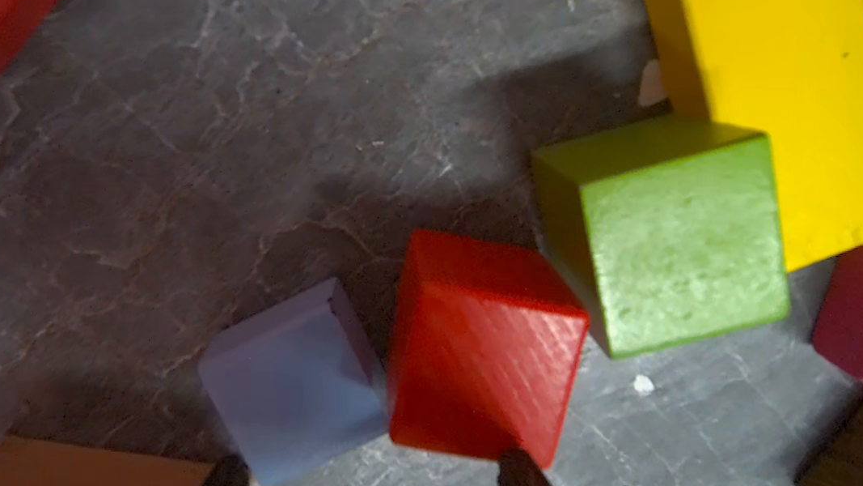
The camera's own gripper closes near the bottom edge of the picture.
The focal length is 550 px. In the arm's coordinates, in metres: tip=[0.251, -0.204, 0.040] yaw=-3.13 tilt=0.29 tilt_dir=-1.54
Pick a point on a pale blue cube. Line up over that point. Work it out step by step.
Pale blue cube: at (294, 384)
Where the gripper would land: (374, 425)
Error right in the picture ≈ -0.016 m
Error up in the picture ≈ 0.008 m
Picture right, in the arm's axes = (cos(yaw), sin(yaw)) = (cos(-3.13), sin(-3.13)) = (-1.000, -0.012)
Picture up, in the arm's axes = (-sin(yaw), cos(yaw)) = (0.012, -1.000)
Move = error right × picture right + error up × picture up = -0.016 × (-1.000, -0.012) + 0.008 × (0.012, -1.000) = (0.016, -0.008) m
Target = tip + move = (0.251, -0.204) + (0.016, -0.008) = (0.267, -0.212) m
Length of the move = √(0.016² + (-0.008)²) = 0.018 m
Lined up already (within 0.02 m)? 0.018 < 0.02, so yes
